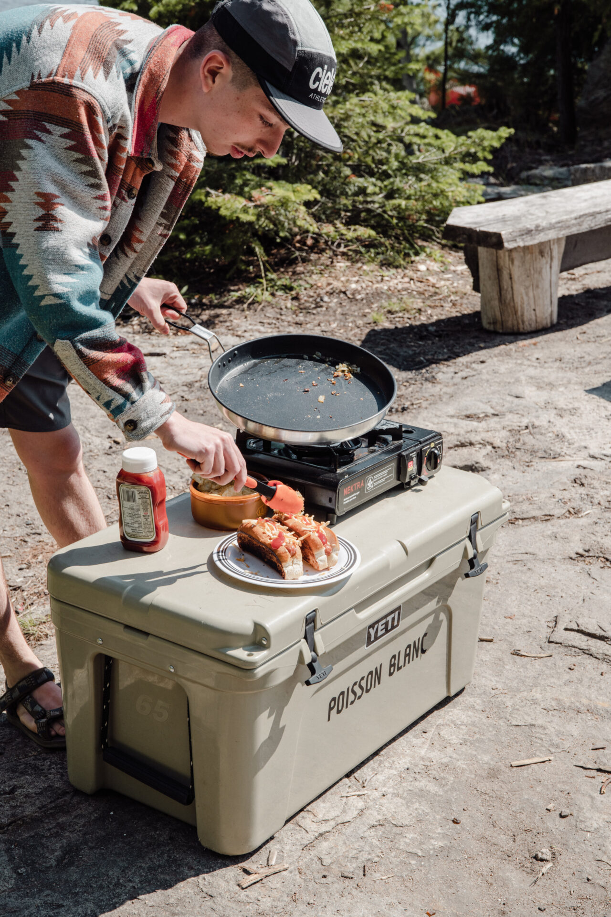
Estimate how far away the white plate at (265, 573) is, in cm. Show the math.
Edge pixels: (213, 559), (359, 563)
Real span ≈ 32.6 cm
Apparent span = sqrt((359 - 213)^2 + (563 - 559)^2) = 146 px
Focal length ≈ 780 px
Distance from the camera = focal length * real span / apparent span = 780 * 32.6 / 146 = 174.2 cm
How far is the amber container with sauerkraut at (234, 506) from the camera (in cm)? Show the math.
Edge pixels: (190, 499), (267, 514)
Real span ≈ 19.2 cm
Apparent span = sqrt((267 - 190)^2 + (514 - 499)^2) = 78 px
Distance from the camera = focal length * real span / apparent span = 780 * 19.2 / 78 = 192.0 cm
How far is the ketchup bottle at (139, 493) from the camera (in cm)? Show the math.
Edge pixels: (138, 447), (146, 553)
Real span ≈ 24.0 cm
Apparent span = sqrt((146 - 138)^2 + (553 - 447)^2) = 106 px
Distance from the camera = focal length * real span / apparent span = 780 * 24.0 / 106 = 176.6 cm
